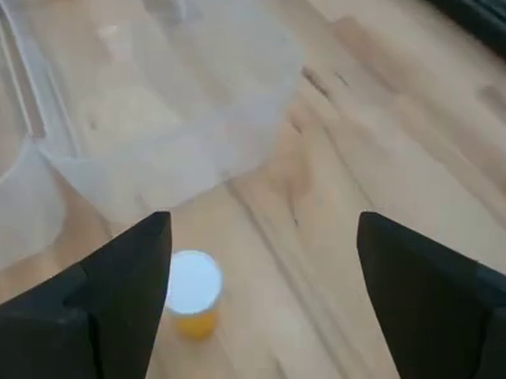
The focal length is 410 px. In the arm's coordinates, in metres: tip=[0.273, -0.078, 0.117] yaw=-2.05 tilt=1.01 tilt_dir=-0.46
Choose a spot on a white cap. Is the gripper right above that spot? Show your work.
White cap: pixel (195, 273)
Going straight down, the gripper lands at: (245, 337)
Offset right in the picture ≈ -0.022 m
Offset up in the picture ≈ 0.011 m
Picture right, in the arm's axes = (cos(yaw), sin(yaw)) = (cos(-2.05), sin(-2.05)) = (-0.461, -0.887)
Picture up, in the arm's axes = (-sin(yaw), cos(yaw)) = (0.887, -0.461)
Move = offset right × picture right + offset up × picture up = -0.022 × (-0.461, -0.887) + 0.011 × (0.887, -0.461) = (0.020, 0.014) m
Target = tip + move = (0.273, -0.078) + (0.020, 0.014) = (0.293, -0.064) m
Length of the move = √(0.020² + 0.014²) = 0.024 m
Lined up (within 0.02 m)? 0.024 ≥ 0.02, so no
